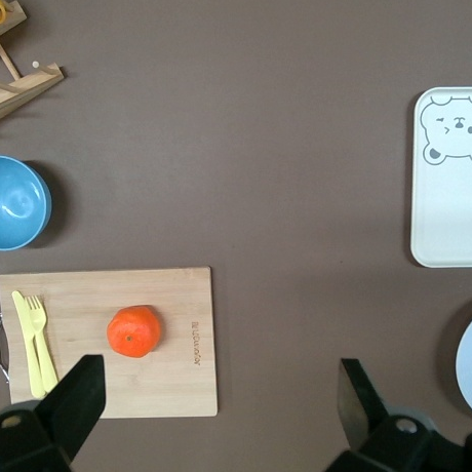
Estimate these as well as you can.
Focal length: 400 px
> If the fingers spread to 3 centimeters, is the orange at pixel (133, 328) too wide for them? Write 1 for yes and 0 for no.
1
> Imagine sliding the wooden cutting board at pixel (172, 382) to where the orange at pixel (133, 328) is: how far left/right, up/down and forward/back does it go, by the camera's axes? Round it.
left: 4 centimeters; up: 10 centimeters; back: 7 centimeters
